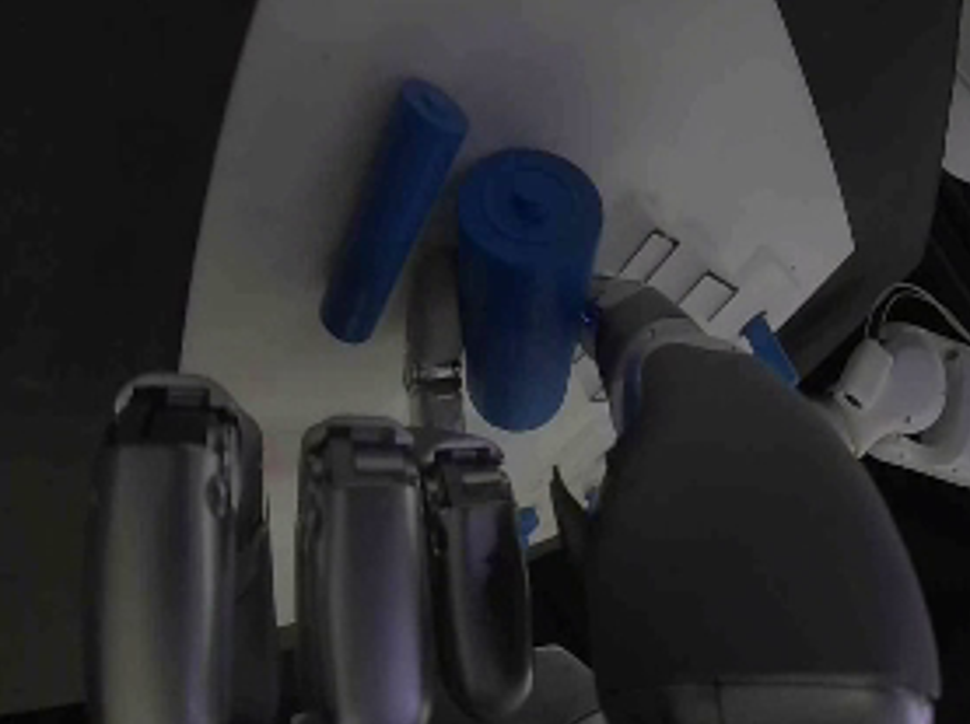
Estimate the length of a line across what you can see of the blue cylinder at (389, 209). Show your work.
Real span ≈ 5.0 cm
Endpoints: (336, 333), (441, 92)
Span in the image = √((441 - 336)² + (333 - 92)²) = 263 px
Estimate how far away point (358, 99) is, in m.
0.08
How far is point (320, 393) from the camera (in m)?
0.14
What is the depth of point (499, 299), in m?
0.10
